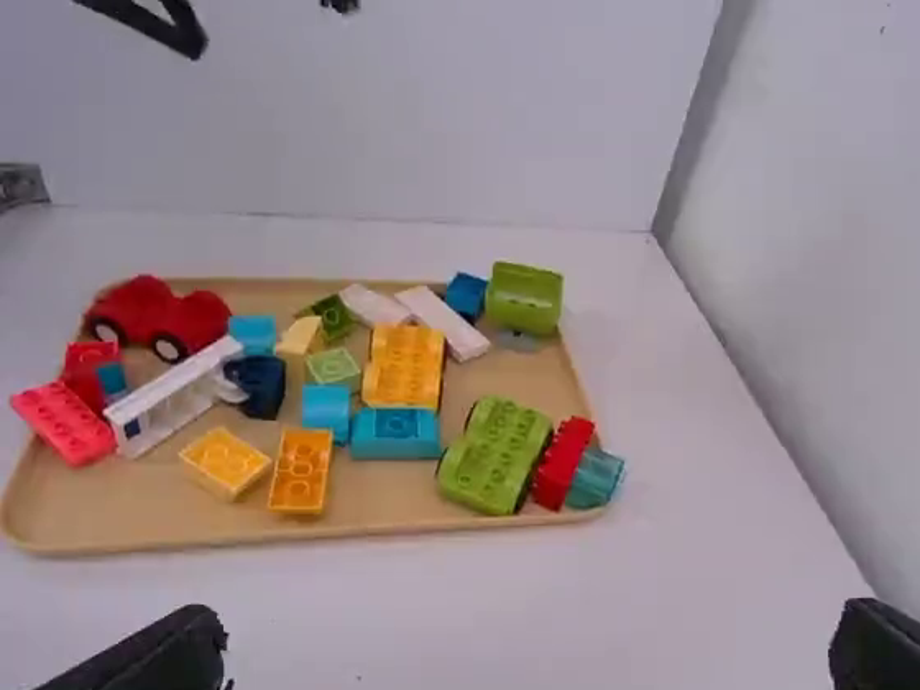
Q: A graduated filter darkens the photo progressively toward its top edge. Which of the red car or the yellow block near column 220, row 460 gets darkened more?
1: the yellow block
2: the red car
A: 2
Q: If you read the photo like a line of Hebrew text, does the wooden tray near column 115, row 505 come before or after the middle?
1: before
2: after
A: 2
